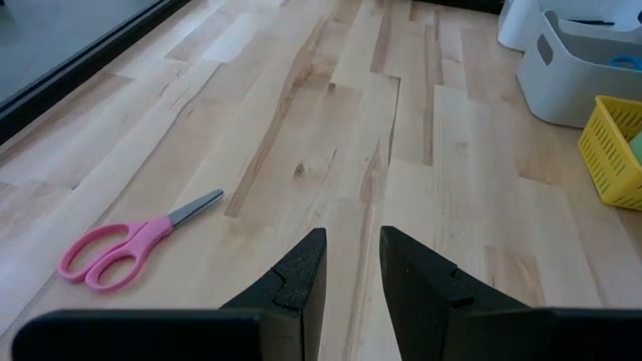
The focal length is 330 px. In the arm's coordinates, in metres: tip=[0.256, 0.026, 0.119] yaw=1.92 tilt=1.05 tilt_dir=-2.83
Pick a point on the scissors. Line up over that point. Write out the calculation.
Scissors: pixel (145, 232)
Spot straight below the gripper: (324, 346)
Error right in the picture ≈ -0.140 m
Error up in the picture ≈ 0.078 m
Picture right, in the arm's axes = (cos(yaw), sin(yaw)) = (cos(1.92), sin(1.92)) = (-0.342, 0.940)
Picture up, in the arm's axes = (-sin(yaw), cos(yaw)) = (-0.940, -0.342)
Move = error right * picture right + error up * picture up = -0.140 * (-0.342, 0.940) + 0.078 * (-0.940, -0.342) = (-0.025, -0.158) m
New position = tip + move = (0.256, 0.026) + (-0.025, -0.158) = (0.231, -0.132) m
Distance to move = sqrt((-0.025)^2 + (-0.158)^2) = 0.160 m
Lined up already (within 0.02 m)? 0.160 >= 0.02, so no
